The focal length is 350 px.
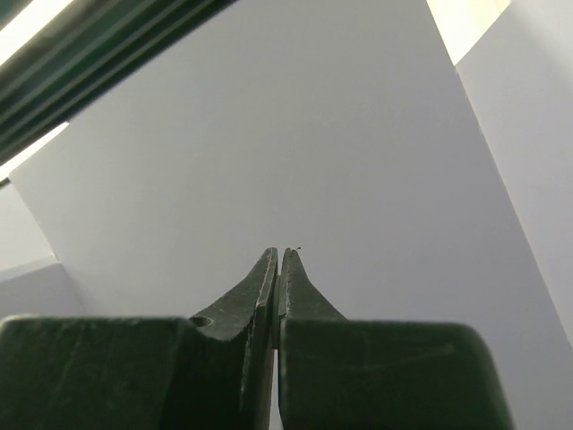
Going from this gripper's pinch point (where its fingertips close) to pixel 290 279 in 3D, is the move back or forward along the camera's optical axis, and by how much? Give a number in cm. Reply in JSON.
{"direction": "back", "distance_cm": 4.2}

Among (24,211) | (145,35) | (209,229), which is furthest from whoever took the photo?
(145,35)

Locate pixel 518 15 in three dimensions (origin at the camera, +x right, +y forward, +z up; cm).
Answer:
(28.9, 44.6, 25.5)

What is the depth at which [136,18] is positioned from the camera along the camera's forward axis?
2373 mm

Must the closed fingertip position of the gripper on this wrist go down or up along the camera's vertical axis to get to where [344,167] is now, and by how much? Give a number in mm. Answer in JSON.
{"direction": "up", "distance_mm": 121}

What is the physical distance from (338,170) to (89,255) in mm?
811

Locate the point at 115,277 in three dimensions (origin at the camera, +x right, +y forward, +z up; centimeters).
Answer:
(-53.2, 104.7, -19.0)

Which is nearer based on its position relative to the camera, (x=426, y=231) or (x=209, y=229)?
(x=426, y=231)

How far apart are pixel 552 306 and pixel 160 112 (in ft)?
3.23

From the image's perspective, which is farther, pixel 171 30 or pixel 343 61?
pixel 171 30

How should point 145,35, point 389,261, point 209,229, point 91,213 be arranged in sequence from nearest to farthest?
point 389,261 < point 209,229 < point 91,213 < point 145,35

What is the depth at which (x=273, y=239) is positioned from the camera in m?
0.86

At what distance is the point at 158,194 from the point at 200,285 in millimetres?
268

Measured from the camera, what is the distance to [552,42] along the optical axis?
0.41 metres

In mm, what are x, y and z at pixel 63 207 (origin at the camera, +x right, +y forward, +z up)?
(-710, 1074, 20)

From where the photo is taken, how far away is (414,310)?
2.550ft

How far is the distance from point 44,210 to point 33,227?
0.328 feet

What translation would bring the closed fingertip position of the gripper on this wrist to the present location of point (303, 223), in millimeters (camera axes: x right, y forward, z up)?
(28, 676, -4)

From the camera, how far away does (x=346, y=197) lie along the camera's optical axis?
783mm

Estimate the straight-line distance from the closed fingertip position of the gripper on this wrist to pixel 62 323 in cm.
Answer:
11.6

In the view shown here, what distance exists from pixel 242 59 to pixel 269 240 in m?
0.43

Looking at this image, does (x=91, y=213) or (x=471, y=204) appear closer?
(x=471, y=204)

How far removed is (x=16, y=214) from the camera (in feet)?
3.84

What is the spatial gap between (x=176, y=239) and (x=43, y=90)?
2481 mm

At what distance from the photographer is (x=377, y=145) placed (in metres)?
0.74

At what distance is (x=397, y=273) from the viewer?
0.78 m

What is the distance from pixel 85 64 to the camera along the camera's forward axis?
2.56m
